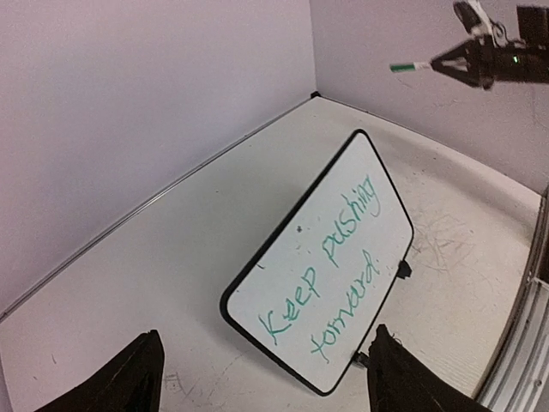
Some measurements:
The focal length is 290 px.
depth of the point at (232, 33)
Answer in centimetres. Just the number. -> 61
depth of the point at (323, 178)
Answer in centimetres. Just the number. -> 32
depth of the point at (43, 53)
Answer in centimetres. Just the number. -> 36
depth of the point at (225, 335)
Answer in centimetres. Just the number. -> 41
